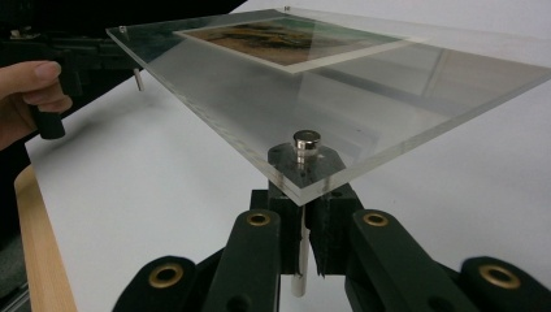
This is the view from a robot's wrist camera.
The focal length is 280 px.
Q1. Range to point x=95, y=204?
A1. 9.4 in from the camera.

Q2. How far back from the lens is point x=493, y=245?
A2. It's 4.9 in away.

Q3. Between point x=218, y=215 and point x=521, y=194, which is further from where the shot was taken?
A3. Point x=218, y=215 is further.

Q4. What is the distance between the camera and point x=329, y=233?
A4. 3.0 in from the camera.

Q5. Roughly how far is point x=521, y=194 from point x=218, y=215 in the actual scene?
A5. I'd say 6.5 in.

